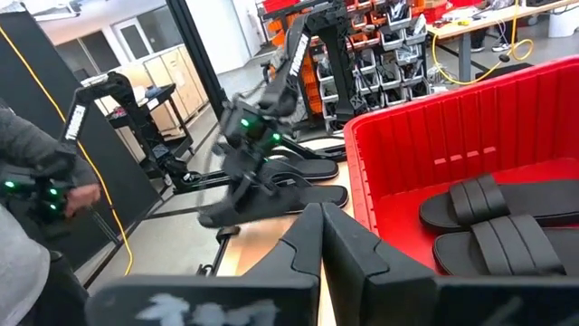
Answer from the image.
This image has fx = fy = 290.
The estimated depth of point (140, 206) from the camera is 264.4 centimetres.
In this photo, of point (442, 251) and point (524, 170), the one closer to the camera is point (442, 251).
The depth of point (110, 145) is 249.0 centimetres.
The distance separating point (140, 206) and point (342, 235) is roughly 293.9 centimetres.
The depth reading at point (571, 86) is 50.2 centimetres.
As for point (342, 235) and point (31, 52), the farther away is point (31, 52).
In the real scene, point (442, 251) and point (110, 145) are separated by 272.0 centimetres, point to point.
